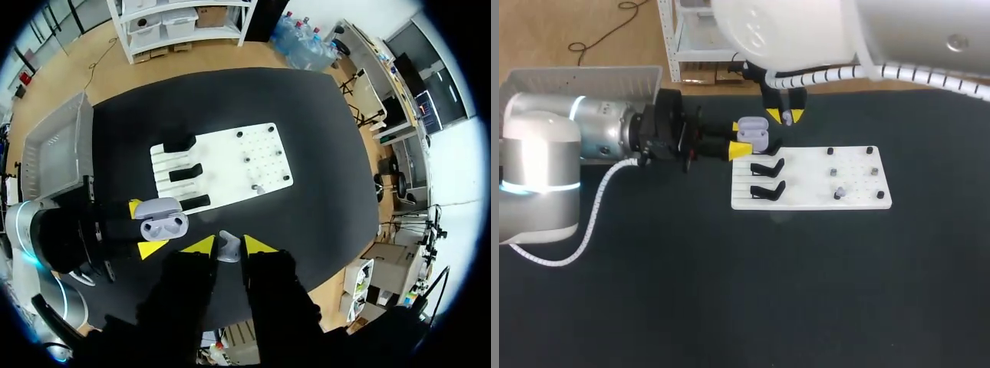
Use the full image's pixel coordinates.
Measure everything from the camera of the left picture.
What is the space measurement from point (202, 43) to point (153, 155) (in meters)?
1.654

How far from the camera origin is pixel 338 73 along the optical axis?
154.4 cm

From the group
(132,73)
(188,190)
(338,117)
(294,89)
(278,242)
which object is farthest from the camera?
(132,73)

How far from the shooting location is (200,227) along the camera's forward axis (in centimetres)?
32.0

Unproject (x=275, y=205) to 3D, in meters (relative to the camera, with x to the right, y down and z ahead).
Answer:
(0.090, 0.059, 0.357)

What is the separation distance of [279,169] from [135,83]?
146.4 cm

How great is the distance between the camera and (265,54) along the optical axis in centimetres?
133.8

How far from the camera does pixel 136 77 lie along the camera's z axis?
3.476 ft

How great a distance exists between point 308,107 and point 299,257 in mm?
416

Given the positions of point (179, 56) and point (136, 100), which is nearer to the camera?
point (136, 100)

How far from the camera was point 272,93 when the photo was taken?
0.393m

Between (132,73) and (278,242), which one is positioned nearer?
(278,242)

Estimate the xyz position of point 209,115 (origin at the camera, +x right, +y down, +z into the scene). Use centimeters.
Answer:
(-6.0, -14.7, 35.2)

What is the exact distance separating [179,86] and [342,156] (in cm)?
50.4

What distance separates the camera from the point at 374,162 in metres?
1.405

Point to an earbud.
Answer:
(228,244)

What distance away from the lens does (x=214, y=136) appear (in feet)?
1.122

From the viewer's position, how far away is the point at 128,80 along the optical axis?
1040 mm
